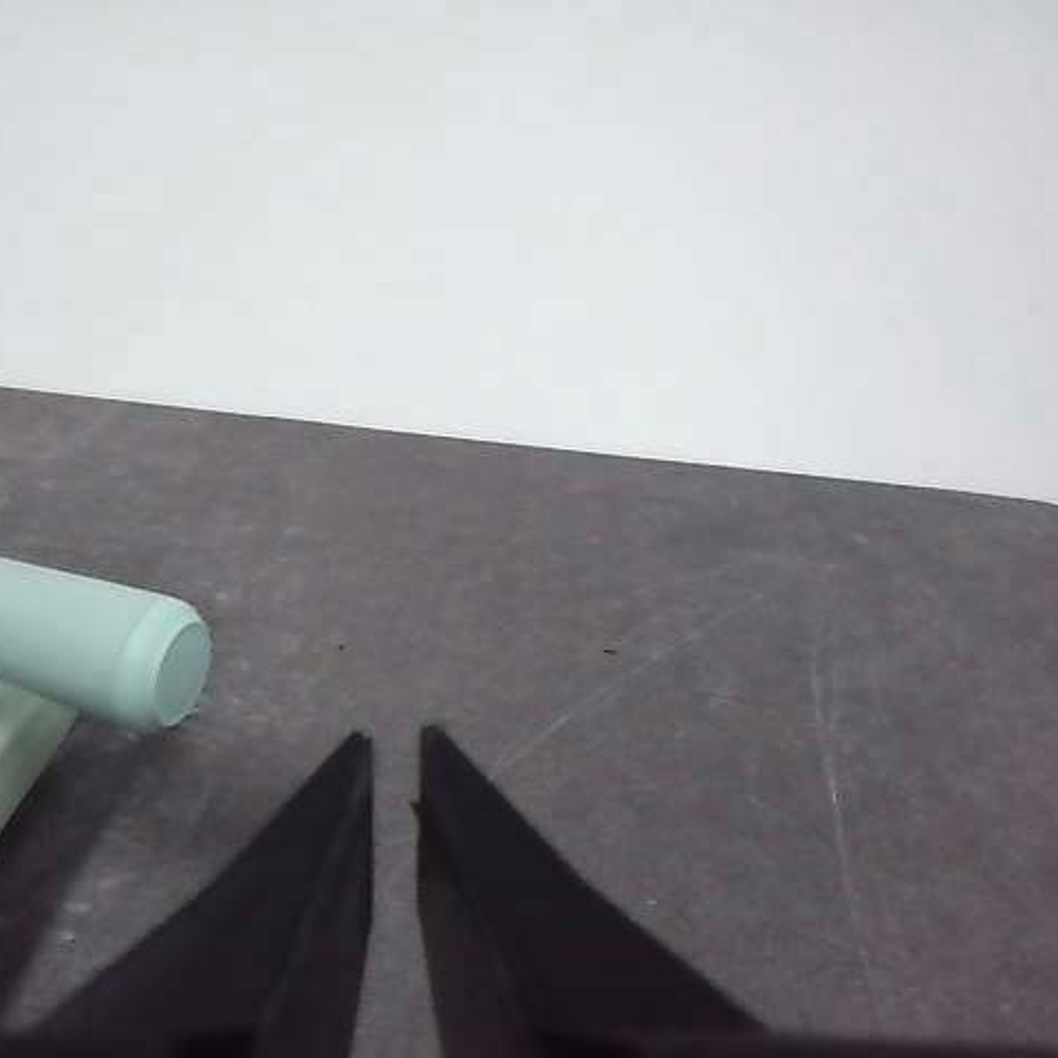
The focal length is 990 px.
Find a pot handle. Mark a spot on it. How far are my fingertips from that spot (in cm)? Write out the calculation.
Where the fingertips would meet: pixel (400, 764), depth ≈ 12.3 cm
Pot handle: pixel (117, 651), depth ≈ 21.7 cm
Forward = object depth - fingertip depth = 21.7 - 12.3 = 9.4 cm
Right of the fingertips ≈ -6.1 cm
Down from the fingertips ≈ -0.2 cm
Distance = sqrt(forward^2 + right^2 + down^2) = sqrt(9.4^2 + (-6.1)^2 + (-0.2)^2) = 11.2 cm
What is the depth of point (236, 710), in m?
0.403
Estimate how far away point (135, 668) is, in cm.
21.6
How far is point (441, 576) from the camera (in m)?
0.533
